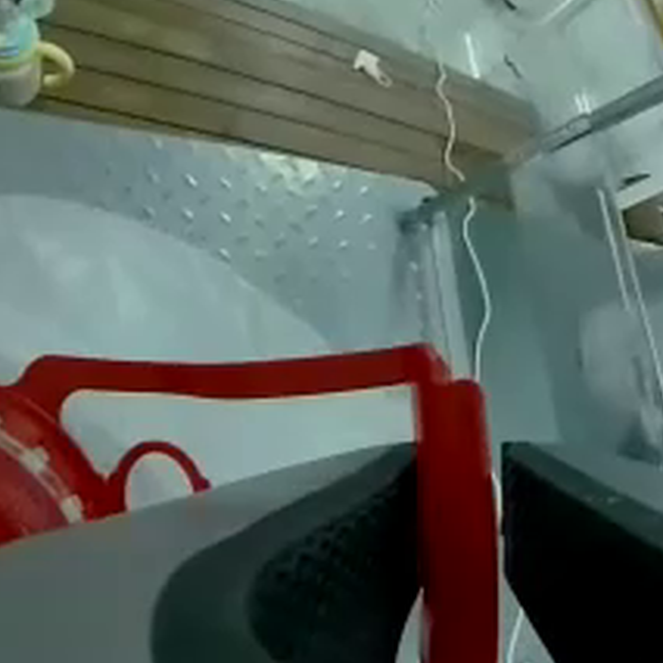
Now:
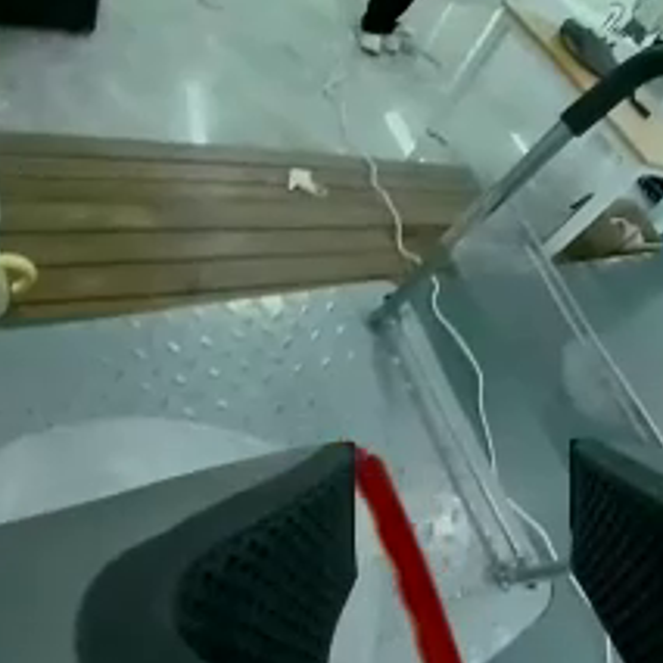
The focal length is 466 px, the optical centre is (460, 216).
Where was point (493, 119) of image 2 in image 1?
[571, 70]
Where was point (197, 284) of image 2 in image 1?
[233, 130]
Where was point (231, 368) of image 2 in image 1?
[244, 220]
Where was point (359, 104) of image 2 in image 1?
[446, 9]
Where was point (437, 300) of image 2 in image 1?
[469, 222]
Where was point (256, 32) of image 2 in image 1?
out of view
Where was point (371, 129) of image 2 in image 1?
[451, 37]
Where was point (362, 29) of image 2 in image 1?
out of view
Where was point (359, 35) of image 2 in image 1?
out of view
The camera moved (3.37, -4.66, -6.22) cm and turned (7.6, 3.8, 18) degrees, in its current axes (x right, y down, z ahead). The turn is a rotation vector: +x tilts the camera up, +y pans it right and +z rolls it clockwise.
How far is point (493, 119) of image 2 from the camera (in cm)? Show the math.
Same point in image 1: (571, 70)
Lens distortion: too large to triangulate
Depth by eye ≈ 287.2 cm
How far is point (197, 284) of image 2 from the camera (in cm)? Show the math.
Same point in image 1: (233, 130)
Lens distortion: too large to triangulate
Depth by eye ≈ 101.0 cm
